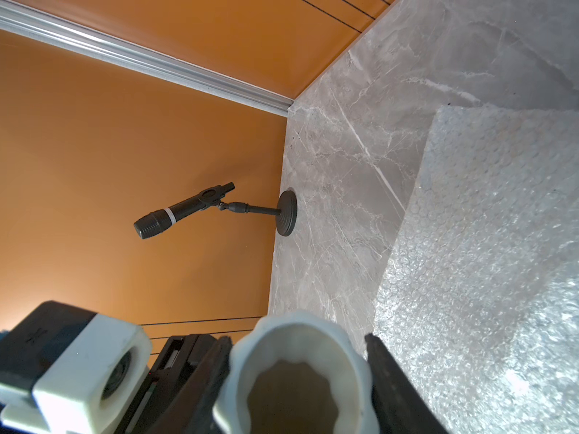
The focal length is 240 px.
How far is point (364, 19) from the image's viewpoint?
440mm

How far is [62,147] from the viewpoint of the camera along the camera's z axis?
59.5 centimetres

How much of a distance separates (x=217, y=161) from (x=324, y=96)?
1.184ft

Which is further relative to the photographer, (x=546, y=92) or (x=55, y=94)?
(x=55, y=94)

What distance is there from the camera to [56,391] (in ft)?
0.328

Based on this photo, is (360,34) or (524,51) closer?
(524,51)

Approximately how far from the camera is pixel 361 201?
39.0 cm

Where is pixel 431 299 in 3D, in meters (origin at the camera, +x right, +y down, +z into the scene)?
(0.157, 0.085, 0.262)

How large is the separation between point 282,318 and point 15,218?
0.770 m

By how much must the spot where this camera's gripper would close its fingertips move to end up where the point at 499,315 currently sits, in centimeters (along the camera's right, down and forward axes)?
(17.7, 3.0, 10.7)

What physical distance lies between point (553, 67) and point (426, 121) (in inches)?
4.54

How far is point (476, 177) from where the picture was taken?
0.231m

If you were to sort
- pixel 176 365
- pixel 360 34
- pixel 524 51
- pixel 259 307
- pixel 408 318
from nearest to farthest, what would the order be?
1. pixel 176 365
2. pixel 524 51
3. pixel 408 318
4. pixel 360 34
5. pixel 259 307

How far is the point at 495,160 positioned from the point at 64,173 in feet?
2.680

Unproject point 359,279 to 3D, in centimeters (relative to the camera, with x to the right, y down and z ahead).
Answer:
(10.9, 9.1, 37.6)

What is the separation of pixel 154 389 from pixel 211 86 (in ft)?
2.336

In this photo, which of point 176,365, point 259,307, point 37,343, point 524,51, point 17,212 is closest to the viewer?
point 37,343

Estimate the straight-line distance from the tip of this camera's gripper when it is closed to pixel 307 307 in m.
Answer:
0.444

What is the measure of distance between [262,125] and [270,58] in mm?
215

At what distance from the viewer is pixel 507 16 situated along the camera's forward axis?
0.216 meters

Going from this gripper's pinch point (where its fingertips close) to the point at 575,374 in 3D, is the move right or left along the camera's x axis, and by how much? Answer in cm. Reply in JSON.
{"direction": "right", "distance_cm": 19.2}

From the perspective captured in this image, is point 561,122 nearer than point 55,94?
Yes

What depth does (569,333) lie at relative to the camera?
16.4 cm

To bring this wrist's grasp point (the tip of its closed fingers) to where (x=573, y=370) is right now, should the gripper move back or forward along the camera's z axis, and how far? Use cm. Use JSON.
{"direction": "forward", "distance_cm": 6.5}

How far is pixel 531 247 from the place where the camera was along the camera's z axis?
0.187 meters

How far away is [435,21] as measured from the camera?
0.289 m

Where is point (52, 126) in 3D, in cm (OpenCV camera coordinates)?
(-54.9, -19.6, 58.8)
